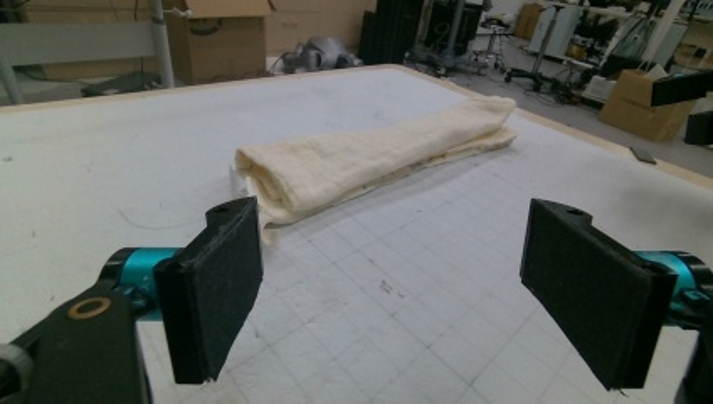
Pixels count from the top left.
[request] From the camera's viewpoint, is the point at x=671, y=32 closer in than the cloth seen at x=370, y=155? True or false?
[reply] false
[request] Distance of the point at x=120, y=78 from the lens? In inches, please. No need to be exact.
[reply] 82 inches
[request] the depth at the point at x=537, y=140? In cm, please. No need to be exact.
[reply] 43 centimetres
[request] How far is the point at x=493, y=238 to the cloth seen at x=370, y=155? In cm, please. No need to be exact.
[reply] 11 centimetres
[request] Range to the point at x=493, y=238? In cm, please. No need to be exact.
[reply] 26 centimetres
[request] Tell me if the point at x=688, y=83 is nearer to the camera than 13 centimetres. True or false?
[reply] false
